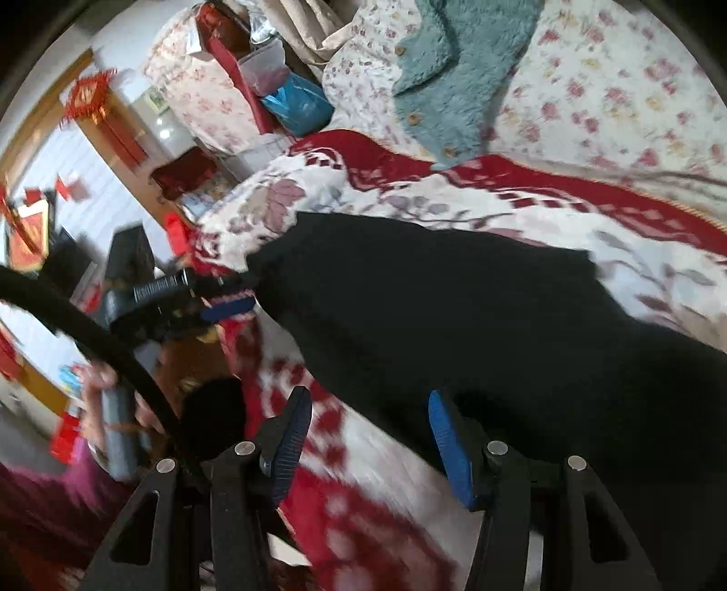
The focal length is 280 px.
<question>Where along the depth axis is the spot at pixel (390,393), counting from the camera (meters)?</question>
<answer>0.157 m</answer>
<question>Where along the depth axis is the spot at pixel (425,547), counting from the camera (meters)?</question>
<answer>0.106 m</answer>
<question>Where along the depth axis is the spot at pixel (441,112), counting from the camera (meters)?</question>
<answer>0.381 m</answer>
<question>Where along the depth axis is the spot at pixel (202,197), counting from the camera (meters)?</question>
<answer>1.238 m</answer>
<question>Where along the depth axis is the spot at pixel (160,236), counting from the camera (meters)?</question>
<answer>1.483 m</answer>
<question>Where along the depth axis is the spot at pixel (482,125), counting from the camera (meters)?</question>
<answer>0.336 m</answer>
